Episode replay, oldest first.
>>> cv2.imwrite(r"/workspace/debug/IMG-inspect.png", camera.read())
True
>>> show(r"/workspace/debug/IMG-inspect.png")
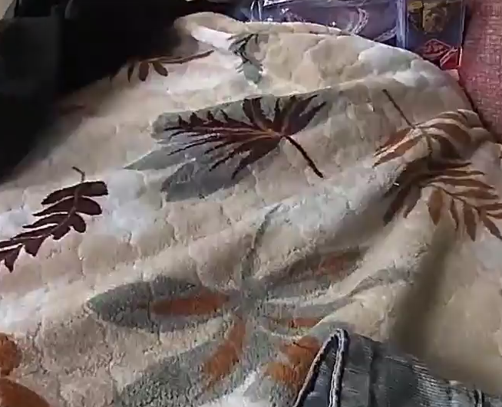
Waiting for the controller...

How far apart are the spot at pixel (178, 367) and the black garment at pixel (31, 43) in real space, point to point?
approx. 36.1 cm
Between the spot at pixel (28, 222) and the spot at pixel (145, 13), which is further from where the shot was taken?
the spot at pixel (145, 13)
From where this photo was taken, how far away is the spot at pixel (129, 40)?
approx. 46.4 cm
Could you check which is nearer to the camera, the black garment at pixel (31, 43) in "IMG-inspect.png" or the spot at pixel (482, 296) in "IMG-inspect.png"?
the spot at pixel (482, 296) in "IMG-inspect.png"
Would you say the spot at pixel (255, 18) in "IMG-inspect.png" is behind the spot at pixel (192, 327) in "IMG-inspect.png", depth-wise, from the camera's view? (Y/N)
Y
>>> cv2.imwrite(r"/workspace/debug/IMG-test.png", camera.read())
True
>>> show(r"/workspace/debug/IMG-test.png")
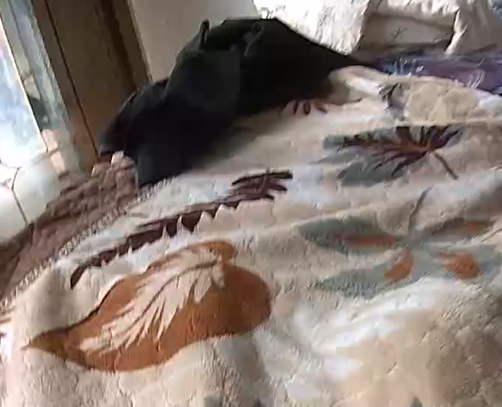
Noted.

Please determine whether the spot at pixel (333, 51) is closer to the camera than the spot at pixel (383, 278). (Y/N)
N
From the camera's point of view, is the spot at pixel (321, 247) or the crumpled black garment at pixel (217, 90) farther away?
the crumpled black garment at pixel (217, 90)
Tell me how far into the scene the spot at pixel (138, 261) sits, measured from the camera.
approx. 36.2 cm
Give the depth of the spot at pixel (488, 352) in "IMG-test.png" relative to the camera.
approx. 20.2 cm
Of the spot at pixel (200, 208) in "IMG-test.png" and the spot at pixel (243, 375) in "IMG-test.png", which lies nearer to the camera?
the spot at pixel (243, 375) in "IMG-test.png"
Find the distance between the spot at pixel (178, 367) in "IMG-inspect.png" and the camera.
approx. 22.0 cm
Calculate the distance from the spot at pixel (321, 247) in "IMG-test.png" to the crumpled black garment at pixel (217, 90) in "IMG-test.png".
approx. 30.7 cm
